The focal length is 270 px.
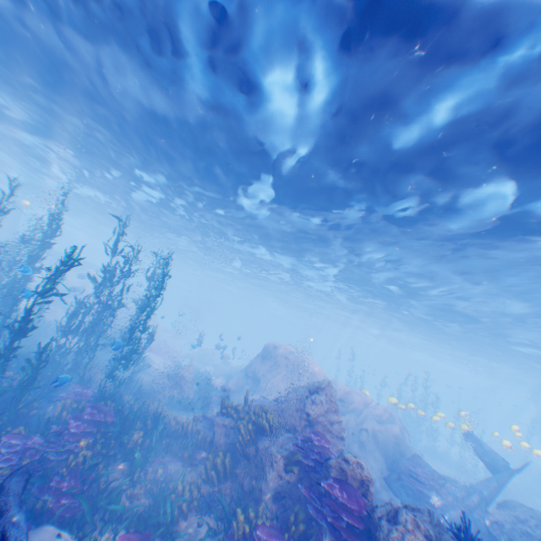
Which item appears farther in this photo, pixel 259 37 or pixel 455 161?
pixel 455 161

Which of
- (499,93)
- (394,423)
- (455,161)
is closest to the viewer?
(499,93)

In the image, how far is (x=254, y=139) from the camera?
36.4 feet

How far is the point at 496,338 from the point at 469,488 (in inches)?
673

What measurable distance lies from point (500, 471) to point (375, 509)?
15.2m

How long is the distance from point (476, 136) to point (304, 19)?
5.60m

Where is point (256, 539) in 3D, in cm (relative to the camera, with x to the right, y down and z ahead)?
(-32, 623, 626)

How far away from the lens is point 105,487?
7.21 m

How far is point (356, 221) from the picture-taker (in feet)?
47.1

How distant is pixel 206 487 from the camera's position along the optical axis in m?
8.39

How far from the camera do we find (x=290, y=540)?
20.4ft

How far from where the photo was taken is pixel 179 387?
18.4 m

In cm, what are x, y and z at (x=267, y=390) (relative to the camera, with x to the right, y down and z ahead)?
(-20, 816, 1845)

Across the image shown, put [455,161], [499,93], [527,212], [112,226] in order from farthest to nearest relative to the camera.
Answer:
[112,226] > [527,212] > [455,161] > [499,93]

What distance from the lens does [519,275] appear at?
13648 mm

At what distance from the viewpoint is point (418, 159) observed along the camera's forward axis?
9.11 m

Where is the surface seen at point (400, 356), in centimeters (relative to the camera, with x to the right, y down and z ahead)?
(3307, 2187, 6894)

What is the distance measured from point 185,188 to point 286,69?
12.0 meters

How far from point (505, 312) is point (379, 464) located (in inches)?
536

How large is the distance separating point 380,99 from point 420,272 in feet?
42.2

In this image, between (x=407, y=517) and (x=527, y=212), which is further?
(x=527, y=212)

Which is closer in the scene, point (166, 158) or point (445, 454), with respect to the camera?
point (166, 158)

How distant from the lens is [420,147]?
864 cm
